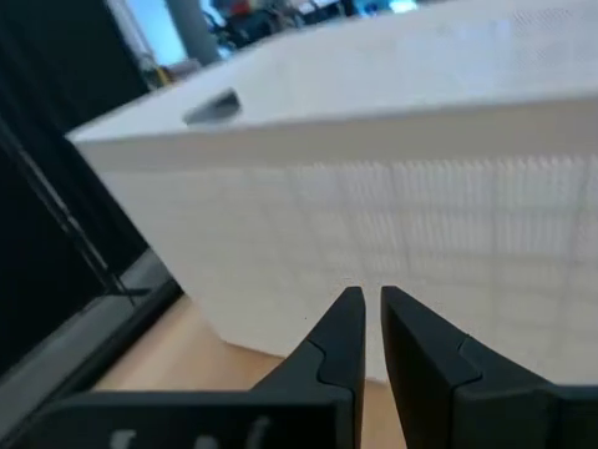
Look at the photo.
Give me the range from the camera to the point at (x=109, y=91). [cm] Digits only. 205.7
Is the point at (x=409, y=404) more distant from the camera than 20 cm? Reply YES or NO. NO
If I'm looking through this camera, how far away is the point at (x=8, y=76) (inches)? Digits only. 67.1
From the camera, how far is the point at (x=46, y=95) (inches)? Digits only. 71.7
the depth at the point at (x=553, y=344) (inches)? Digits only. 7.6
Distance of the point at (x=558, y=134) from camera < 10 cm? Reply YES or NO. NO
